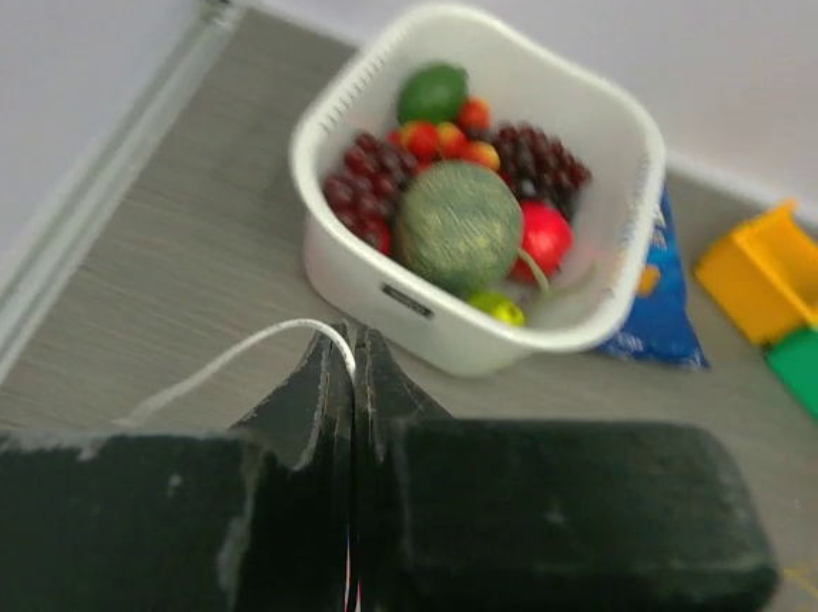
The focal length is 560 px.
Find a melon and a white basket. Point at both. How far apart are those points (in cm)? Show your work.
Melon: at (458, 224), depth: about 46.6 cm
White basket: at (527, 84), depth: about 60.0 cm
Offset across the image: about 19.0 cm
Depth offset = 60.0 - 46.6 = 13.4 cm
Total distance = sqrt(offset across the image^2 + depth offset^2) = sqrt(19.0^2 + 13.4^2) = 23.2 cm
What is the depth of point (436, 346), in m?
0.47
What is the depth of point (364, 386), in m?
0.10
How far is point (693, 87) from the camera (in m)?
0.69
